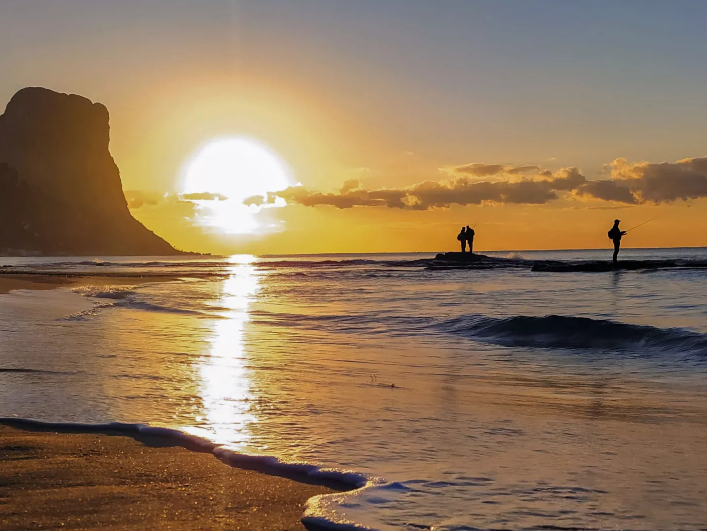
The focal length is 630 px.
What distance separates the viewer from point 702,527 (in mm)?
3095

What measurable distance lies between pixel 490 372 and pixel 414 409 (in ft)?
8.85

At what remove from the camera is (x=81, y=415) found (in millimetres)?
5166

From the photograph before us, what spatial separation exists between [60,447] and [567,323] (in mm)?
9888

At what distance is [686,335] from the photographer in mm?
10144

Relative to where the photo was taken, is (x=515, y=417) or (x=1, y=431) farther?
(x=515, y=417)

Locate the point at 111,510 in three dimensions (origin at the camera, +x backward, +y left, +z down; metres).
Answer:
(-3.19, 1.21, 1.22)

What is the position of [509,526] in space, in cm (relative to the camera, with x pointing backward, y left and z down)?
(-308, -75, 126)

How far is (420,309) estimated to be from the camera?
16.6 m

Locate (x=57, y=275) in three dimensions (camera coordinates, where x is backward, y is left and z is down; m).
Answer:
(-39.57, 18.36, 0.61)

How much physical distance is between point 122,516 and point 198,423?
195 centimetres

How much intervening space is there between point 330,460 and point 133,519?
1.36m

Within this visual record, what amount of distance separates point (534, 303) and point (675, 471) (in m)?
13.4

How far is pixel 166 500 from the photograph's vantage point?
336cm

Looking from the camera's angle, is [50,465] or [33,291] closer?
[50,465]

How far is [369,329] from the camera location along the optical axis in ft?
43.1

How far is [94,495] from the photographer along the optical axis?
11.1 ft

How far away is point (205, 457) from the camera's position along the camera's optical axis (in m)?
4.17

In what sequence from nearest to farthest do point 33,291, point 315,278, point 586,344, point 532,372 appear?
point 532,372 → point 586,344 → point 33,291 → point 315,278

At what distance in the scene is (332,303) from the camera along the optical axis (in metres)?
19.3

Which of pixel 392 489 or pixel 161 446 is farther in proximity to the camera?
pixel 161 446

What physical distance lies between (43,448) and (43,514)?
121 cm

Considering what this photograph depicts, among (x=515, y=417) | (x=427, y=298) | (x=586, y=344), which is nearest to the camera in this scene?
(x=515, y=417)
